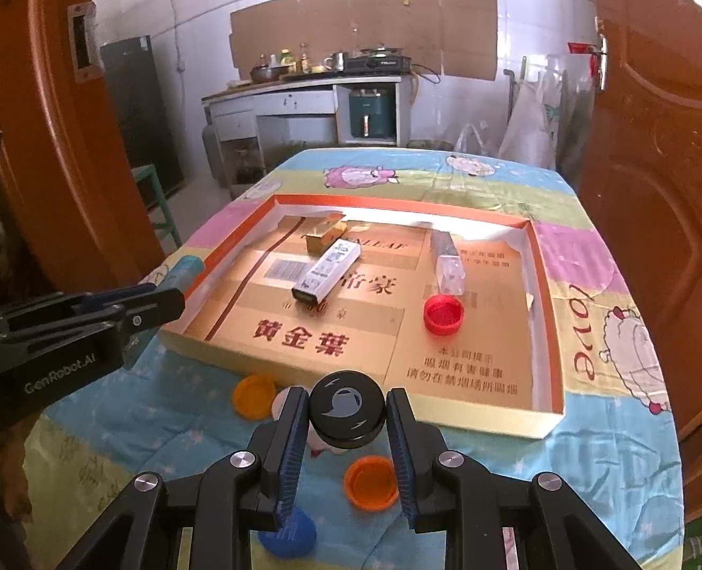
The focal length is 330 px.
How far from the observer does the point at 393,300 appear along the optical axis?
0.26m

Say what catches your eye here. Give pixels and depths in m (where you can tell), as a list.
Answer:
- black round cap (347, 409): 0.114 m
- blue cap (289, 532)

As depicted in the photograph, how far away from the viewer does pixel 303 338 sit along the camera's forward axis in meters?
0.24

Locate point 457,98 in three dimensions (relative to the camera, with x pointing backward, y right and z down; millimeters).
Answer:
(-1687, 640, -1149)

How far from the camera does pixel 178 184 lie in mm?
2532

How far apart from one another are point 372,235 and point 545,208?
268 millimetres

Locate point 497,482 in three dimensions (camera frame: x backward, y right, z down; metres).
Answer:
(-0.064, 0.036, 0.048)

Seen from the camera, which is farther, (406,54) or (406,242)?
(406,54)

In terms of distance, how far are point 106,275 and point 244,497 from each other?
340 mm

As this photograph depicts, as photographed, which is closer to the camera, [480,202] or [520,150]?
[480,202]

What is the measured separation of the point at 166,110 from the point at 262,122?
137.3 centimetres

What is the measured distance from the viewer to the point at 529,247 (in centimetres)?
28.9

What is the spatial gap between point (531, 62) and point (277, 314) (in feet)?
7.03

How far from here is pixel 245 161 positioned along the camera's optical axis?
197.9cm

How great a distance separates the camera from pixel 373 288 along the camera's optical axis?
0.901 ft

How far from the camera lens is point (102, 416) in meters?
0.19

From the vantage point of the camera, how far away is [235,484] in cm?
6.0
